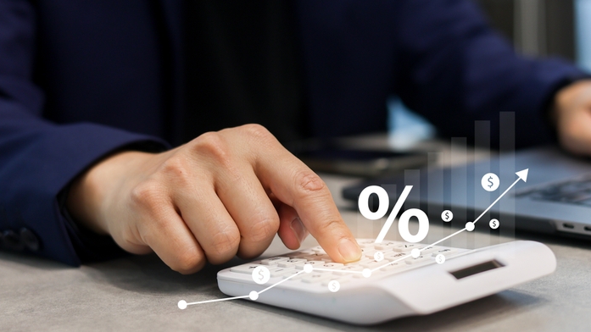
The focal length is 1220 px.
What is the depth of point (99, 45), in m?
0.95
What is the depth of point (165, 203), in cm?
60.0
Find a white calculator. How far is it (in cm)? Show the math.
Pixel: (386, 279)
Endpoints: (220, 290), (554, 267)
Apparent size = √((554 − 220)² + (290 − 267)²) = 335 px
Actual size ≈ 15.0 cm
Distance = focal length × actual size / apparent size = 1220 × 15.0 / 335 = 54.6 cm
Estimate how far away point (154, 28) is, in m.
0.97
